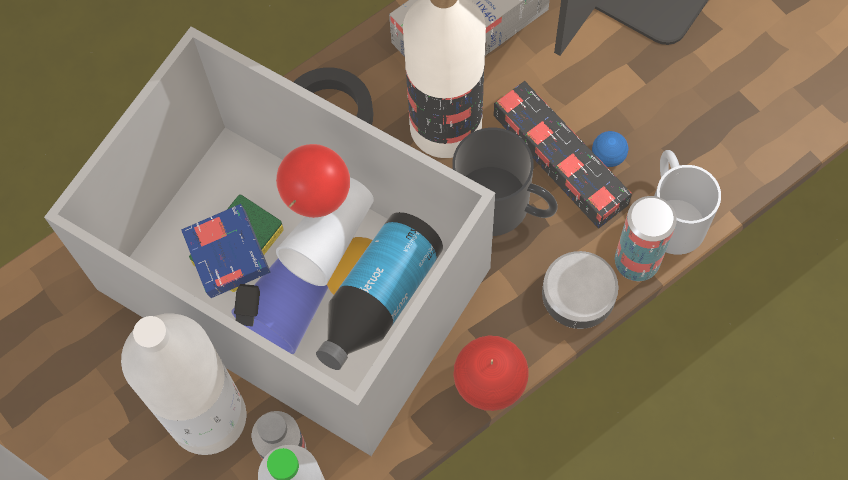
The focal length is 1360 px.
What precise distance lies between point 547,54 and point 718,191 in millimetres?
305

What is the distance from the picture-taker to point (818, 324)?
2.20 meters

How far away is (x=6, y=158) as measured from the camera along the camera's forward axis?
234.2 centimetres

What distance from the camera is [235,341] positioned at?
137.7 cm

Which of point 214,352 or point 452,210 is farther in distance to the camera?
point 452,210

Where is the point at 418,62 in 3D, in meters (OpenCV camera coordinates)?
(-0.006, -0.189, 1.443)

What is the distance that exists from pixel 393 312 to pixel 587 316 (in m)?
0.25

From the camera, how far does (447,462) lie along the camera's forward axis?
212.9 cm

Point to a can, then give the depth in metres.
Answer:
(580,289), 1.538 metres

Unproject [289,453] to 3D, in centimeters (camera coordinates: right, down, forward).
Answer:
(-13.1, 20.9, 132.8)

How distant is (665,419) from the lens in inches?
84.52

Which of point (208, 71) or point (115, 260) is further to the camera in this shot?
point (208, 71)

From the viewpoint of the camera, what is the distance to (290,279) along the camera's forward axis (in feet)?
4.93

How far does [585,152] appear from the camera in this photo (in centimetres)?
160.1

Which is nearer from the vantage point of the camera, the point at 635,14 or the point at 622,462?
the point at 635,14

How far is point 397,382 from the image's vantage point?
1427mm

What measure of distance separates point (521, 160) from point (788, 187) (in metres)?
0.33

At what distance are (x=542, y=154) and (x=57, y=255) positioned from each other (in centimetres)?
58.5
